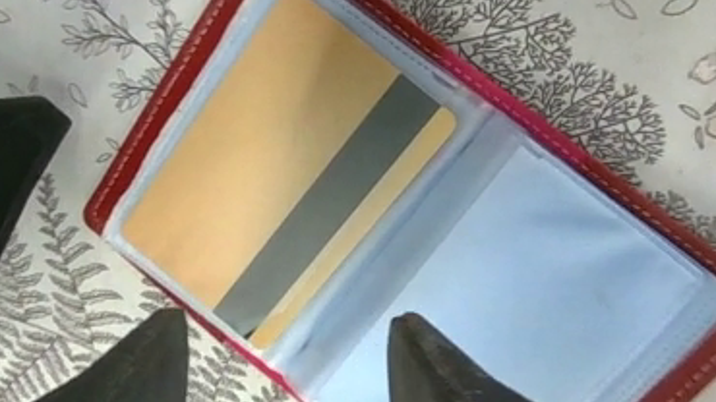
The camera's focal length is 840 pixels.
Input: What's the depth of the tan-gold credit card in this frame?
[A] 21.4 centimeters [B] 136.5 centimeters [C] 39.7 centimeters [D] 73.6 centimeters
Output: A
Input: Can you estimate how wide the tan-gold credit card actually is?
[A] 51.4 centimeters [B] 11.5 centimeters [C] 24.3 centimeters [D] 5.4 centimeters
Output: D
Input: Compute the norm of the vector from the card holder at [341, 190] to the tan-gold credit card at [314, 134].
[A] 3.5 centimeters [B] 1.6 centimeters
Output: B
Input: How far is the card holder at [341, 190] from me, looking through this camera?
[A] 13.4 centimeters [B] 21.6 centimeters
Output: B
